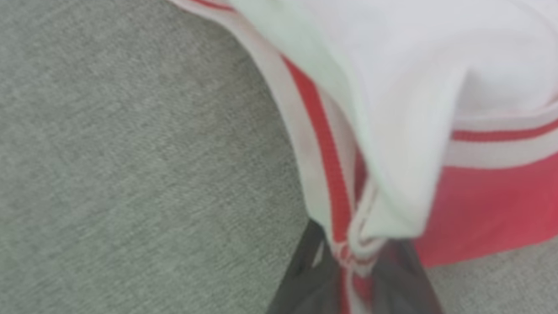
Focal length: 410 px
The camera is separated from the surface at (232, 260) by 125 millimeters.
In camera coordinates, the surface at (176, 119) has a depth of 126 millimeters.
The surface at (189, 217) sits 125 millimeters from the camera.
The depth at the surface at (252, 194) is 124 millimeters.
Taking depth into account, the surface at (124, 245) and the surface at (114, 214) are 9 millimeters apart.
The surface at (176, 119) and the surface at (78, 37) are 35 millimeters apart.
